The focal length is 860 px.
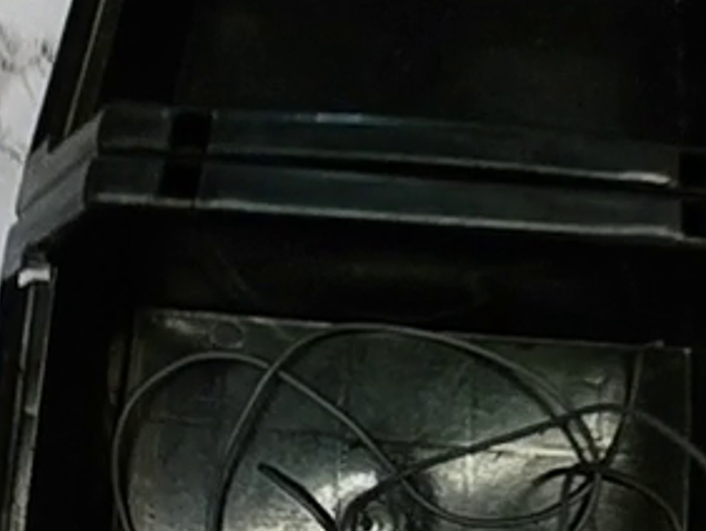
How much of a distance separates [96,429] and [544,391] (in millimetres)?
109

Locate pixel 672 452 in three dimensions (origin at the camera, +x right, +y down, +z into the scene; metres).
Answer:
(0.078, 0.047, 0.200)

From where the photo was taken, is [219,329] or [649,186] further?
[219,329]

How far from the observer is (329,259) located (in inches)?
6.47

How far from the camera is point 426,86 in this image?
0.764ft

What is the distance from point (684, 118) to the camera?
226mm

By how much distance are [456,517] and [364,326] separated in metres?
0.051

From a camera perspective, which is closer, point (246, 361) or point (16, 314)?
point (16, 314)

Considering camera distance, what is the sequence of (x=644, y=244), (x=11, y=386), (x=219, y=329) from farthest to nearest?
1. (x=219, y=329)
2. (x=11, y=386)
3. (x=644, y=244)

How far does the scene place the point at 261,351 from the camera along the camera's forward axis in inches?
8.40

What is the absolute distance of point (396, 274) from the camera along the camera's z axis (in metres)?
0.170

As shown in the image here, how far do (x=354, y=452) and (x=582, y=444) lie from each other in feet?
0.182

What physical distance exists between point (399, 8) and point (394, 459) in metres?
0.125

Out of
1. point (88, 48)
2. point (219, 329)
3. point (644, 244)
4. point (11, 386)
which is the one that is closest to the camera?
point (644, 244)

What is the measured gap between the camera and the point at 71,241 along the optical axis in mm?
165

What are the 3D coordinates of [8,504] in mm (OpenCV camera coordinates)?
(-73, 49, 167)

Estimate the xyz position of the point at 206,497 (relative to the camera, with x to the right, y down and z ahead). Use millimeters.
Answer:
(-36, 56, 205)

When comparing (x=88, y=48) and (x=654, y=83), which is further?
(x=654, y=83)

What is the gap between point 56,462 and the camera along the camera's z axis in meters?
0.178

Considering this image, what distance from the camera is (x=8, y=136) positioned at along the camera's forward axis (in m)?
0.238

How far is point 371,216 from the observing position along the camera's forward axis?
14.2cm

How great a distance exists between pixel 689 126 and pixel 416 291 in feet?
0.330

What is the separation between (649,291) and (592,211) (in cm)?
3.3
